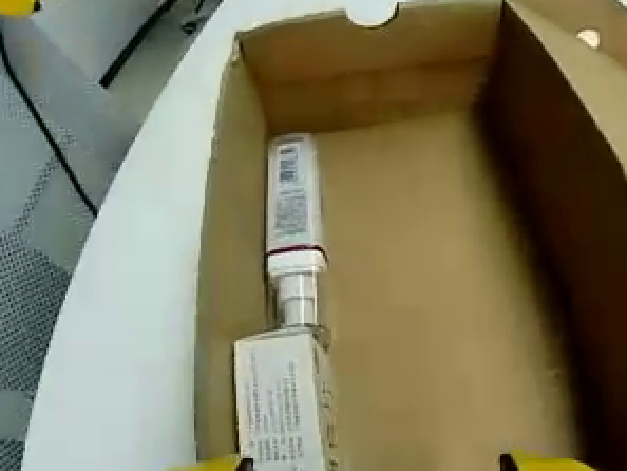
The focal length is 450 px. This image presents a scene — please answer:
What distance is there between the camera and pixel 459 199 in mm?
239

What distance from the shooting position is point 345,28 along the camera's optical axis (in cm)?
22.1

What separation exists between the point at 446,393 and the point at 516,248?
86mm

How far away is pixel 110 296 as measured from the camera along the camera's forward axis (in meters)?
0.25

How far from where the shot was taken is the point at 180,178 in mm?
294

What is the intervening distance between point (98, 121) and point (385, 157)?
0.23 meters

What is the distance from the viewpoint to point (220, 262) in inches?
6.22

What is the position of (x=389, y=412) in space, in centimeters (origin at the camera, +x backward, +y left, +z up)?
(-18.3, -3.2, -7.8)

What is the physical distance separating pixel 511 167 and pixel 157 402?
9.35 inches

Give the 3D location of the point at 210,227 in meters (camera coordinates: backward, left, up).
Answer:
(-0.156, 0.037, 0.003)

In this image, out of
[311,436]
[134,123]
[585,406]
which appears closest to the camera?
[311,436]

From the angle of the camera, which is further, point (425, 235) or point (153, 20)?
point (153, 20)

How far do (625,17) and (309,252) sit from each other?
248mm

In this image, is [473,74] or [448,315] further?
[473,74]

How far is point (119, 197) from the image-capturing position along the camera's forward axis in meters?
0.30

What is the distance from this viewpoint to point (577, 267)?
0.17 meters

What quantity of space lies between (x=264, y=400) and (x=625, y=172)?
0.489 ft

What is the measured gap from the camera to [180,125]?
1.073 feet

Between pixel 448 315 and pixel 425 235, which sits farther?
pixel 425 235

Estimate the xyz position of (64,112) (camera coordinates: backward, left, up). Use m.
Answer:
(-0.292, 0.191, 0.094)

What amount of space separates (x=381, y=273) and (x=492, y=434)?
96mm

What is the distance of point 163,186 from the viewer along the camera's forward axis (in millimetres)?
293

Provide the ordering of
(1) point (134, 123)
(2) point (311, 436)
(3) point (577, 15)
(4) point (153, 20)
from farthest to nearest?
(4) point (153, 20), (1) point (134, 123), (3) point (577, 15), (2) point (311, 436)
